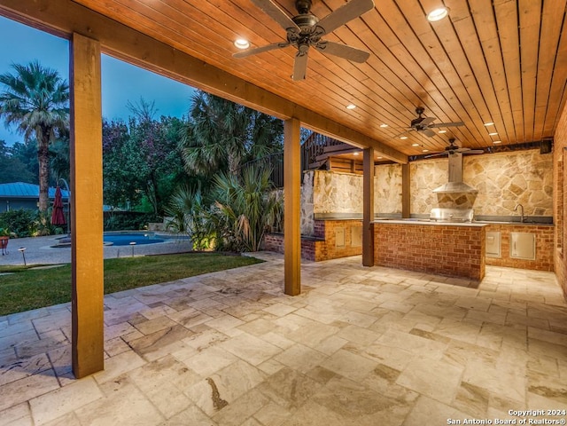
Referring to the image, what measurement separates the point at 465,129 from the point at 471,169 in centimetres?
232

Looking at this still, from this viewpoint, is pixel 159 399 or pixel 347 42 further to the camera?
pixel 347 42

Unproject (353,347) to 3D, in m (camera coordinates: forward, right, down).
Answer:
(2.42, 0.63, 1.21)

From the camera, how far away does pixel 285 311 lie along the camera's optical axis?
3229 mm

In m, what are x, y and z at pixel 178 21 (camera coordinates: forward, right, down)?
(2.12, -0.83, -1.51)

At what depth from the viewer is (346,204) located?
7.77 meters

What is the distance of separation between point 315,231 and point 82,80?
18.2 ft

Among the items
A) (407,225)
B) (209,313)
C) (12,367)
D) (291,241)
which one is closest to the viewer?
(12,367)

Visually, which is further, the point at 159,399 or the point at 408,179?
the point at 408,179

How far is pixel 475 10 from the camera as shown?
6.52ft

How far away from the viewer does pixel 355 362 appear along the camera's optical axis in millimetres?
2180

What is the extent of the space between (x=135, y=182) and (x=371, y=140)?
1295cm

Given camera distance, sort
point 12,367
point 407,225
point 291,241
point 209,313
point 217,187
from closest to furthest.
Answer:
point 12,367 → point 209,313 → point 291,241 → point 407,225 → point 217,187

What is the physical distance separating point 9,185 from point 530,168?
25.8 m

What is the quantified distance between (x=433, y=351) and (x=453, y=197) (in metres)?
5.65

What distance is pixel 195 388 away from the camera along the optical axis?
6.13ft

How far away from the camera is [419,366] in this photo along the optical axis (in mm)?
2135

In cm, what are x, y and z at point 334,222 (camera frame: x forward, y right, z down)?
(661, 126, 23)

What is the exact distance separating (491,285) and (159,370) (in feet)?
16.6

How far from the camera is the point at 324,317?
3080 millimetres

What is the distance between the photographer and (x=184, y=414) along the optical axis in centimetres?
162

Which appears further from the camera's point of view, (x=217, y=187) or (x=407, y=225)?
(x=217, y=187)

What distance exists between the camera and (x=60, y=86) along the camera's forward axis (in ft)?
39.5
